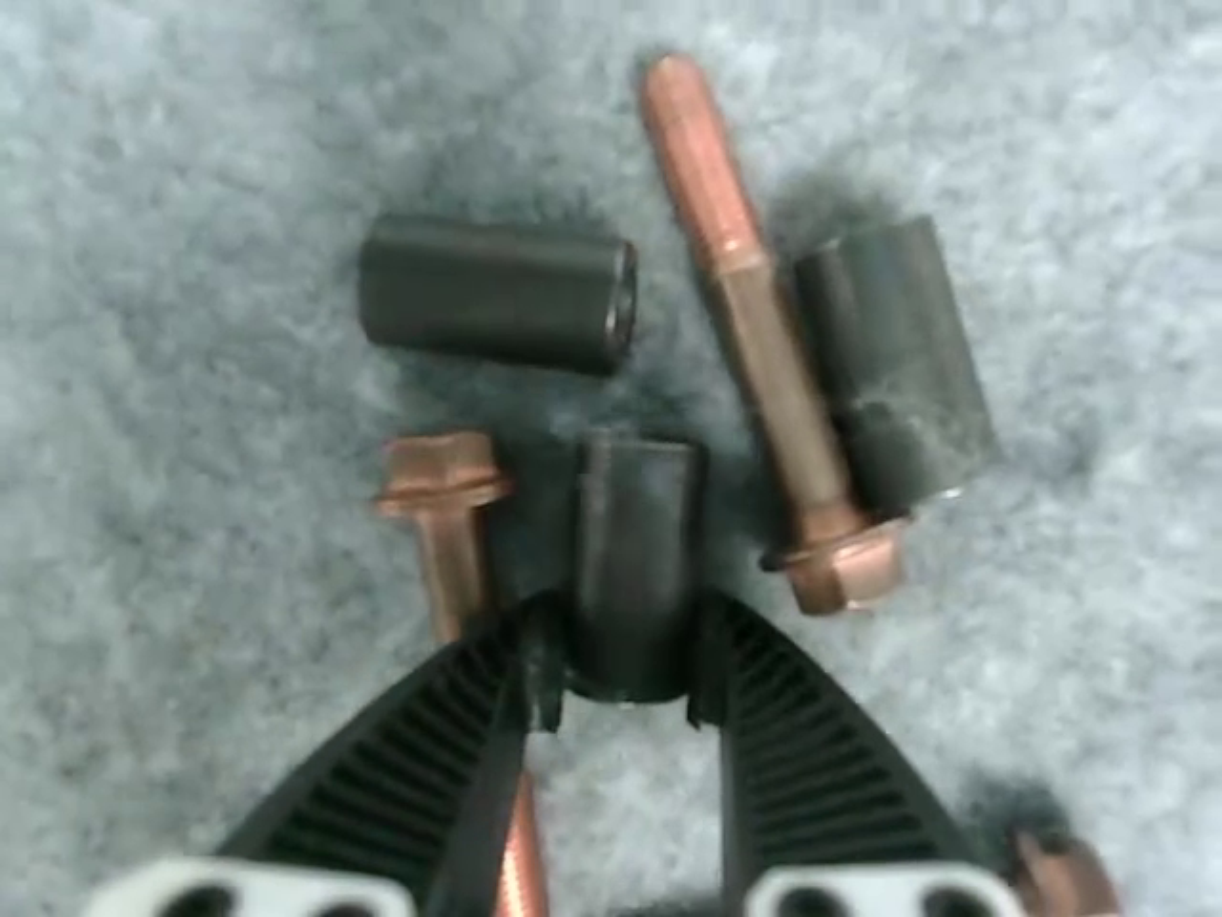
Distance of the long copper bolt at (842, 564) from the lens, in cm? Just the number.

10

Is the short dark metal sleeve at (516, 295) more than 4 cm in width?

Nope

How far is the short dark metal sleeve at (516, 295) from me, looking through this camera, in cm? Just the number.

11

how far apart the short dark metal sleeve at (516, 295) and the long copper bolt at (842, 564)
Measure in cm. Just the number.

5

